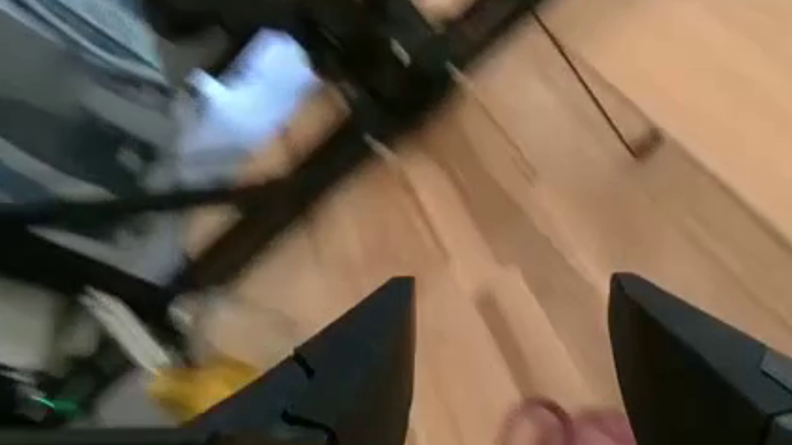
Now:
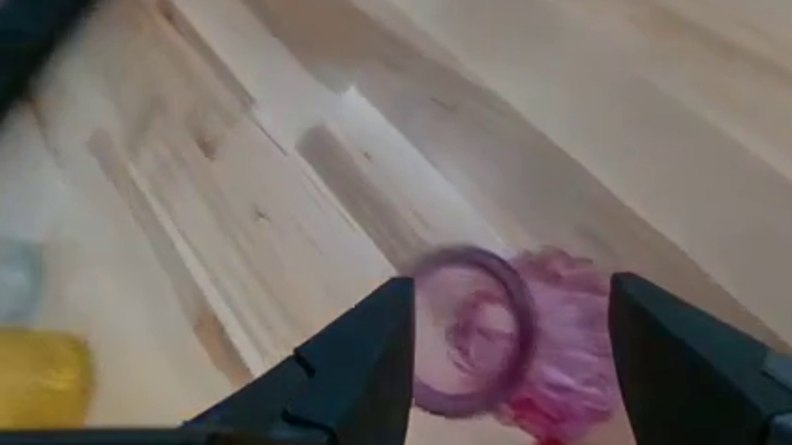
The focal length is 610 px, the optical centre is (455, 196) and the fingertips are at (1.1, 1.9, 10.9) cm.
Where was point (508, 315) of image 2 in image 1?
[563, 438]
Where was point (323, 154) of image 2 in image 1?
[489, 307]
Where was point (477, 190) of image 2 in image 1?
[582, 359]
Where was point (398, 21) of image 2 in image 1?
[552, 231]
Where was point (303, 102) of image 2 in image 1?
[481, 267]
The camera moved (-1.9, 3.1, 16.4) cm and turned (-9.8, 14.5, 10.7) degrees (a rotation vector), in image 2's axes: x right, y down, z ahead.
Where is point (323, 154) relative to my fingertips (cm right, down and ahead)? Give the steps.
In image 1: (489, 307)
Lens distortion: small
With the camera's turn undone = (489, 307) rotated by (9.8, -14.5, -10.7) degrees = (345, 209)
Parallax in y = 209 - 154 = 55 px
Pixels from centre = 209 - 196 = 13 px
Depth = (focal length * move down - pixels from centre * move ahead) / parallax = (610 * 3.1 - 13 * 16.4) / 55 = (1891 - 213.2) / 55 = 1677.8 / 55 = 30.5 cm
Right of the camera = (x - centre x) * depth / focal length = (323 - 455) * 30.5 / 610 = -6.6 cm
Down from the camera = (y - centre y) * depth / focal length = (154 - 196) * 30.5 / 610 = -2.1 cm
From the fingertips = (right, down, depth) - fingertips = (-6.6, -2.1, 30.5) - (1.1, 1.9, 10.9) = (-7.7, -4.0, 19.6) cm
If I closed now, would that point be between the fingertips? no
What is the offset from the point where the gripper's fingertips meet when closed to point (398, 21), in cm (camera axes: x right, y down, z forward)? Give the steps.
In image 1: (552, 231)
Lens distortion: small
With the camera's turn undone = (552, 231) rotated by (9.8, -14.5, -10.7) degrees = (392, 122)
Parallax in y = 122 - 21 = 101 px
Pixels from centre = 122 - 196 = -74 px
Depth = (focal length * move down - pixels from centre * move ahead) / parallax = (610 * 3.1 - (-74) * 16.4) / 101 = (1891 - (-1213.6)) / 101 = 3104.6 / 101 = 30.7 cm
Right of the camera = (x - centre x) * depth / focal length = (398 - 455) * 30.7 / 610 = -2.9 cm
Down from the camera = (y - centre y) * depth / focal length = (21 - 196) * 30.7 / 610 = -8.8 cm
From the fingertips = (right, down, depth) - fingertips = (-2.9, -8.8, 30.7) - (1.1, 1.9, 10.9) = (-4.0, -10.7, 19.8) cm
If I closed now, would that point be between the fingertips? no
